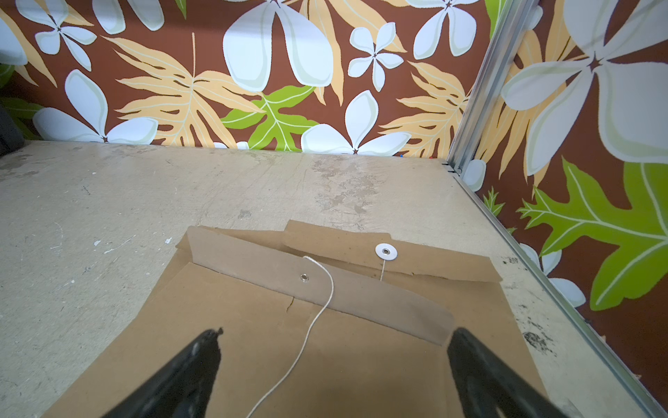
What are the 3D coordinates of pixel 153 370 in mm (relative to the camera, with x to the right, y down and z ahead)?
(-127, 107, 166)

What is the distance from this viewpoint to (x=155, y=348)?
0.176 metres

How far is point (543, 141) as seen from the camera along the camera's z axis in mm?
337

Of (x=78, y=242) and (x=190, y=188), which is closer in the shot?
(x=78, y=242)

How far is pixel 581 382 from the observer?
0.604 feet

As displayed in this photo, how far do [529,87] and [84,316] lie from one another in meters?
0.600

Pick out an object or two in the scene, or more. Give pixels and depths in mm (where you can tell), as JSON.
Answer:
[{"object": "file bag", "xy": [252, 343], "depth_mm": 183}, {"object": "white disc", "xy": [385, 250], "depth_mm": 267}, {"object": "white string", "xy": [304, 343]}, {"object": "metal rail", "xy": [542, 274]}]

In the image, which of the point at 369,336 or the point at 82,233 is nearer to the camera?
the point at 369,336

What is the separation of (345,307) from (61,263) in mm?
282

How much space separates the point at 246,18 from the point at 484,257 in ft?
1.535

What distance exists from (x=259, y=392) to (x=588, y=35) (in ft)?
1.616

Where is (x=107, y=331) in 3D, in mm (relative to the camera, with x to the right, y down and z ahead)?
(-180, 91, 187)

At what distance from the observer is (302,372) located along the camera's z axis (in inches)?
6.71

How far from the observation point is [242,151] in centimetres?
44.0

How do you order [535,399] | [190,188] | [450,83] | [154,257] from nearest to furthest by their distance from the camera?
[535,399] < [154,257] < [190,188] < [450,83]

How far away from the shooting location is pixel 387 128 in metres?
0.482

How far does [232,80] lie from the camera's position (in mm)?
419

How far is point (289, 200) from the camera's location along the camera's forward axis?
33.5cm
